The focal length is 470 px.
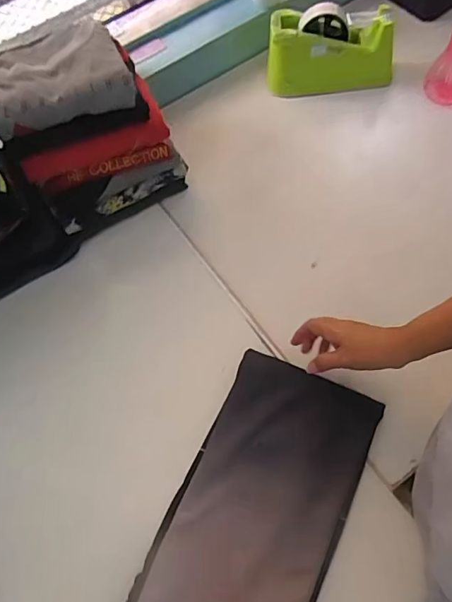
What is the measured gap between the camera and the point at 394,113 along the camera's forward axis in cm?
77.2

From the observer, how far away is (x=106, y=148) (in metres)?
0.653

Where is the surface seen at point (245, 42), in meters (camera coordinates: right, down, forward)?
(0.036, -0.430, 0.815)

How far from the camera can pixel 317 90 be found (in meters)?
0.789

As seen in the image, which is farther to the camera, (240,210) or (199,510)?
(240,210)

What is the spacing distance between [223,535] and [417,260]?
1.696ft

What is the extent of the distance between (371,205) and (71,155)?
0.461 metres

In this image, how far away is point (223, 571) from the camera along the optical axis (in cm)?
47.6

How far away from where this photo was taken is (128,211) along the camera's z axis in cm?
71.8

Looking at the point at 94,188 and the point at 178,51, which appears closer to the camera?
the point at 94,188

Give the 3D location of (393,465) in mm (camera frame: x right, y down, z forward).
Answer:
(199, 196, 531)

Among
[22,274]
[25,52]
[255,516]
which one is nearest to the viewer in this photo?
[255,516]

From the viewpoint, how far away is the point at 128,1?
849 millimetres

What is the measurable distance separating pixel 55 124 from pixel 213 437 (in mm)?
423

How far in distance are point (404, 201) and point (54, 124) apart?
0.529 meters

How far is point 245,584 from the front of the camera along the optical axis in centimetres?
46.9

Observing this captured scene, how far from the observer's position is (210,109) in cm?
77.1

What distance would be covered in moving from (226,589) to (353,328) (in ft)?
1.002

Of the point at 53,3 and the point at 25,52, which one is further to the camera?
the point at 53,3

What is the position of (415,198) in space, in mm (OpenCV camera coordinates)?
(312, -167, 758)

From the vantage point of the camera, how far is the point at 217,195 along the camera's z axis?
2.458 ft

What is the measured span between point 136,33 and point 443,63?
49.3 cm

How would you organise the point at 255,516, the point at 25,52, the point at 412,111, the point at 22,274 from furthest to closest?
the point at 412,111 → the point at 22,274 → the point at 25,52 → the point at 255,516
